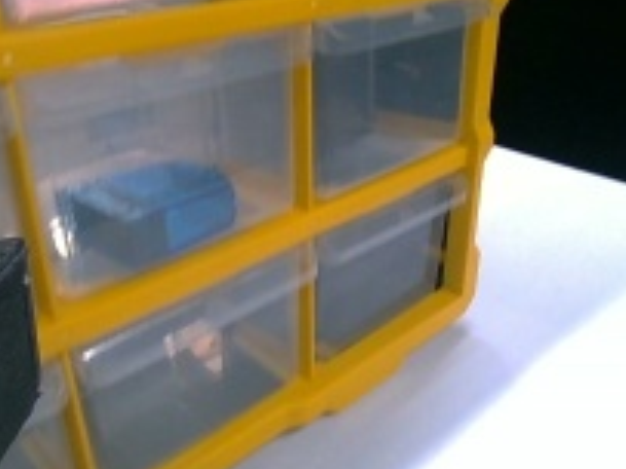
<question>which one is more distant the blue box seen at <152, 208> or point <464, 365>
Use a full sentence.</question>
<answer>Out of the blue box seen at <152, 208> and point <464, 365>, the one further from the camera is point <464, 365>.</answer>
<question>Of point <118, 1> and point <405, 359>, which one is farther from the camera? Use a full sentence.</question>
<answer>Comparing point <405, 359> with point <118, 1>, the object at greater depth is point <405, 359>.</answer>
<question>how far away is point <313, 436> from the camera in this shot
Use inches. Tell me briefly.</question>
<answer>The estimated depth of point <313, 436> from the camera is 13in.</answer>
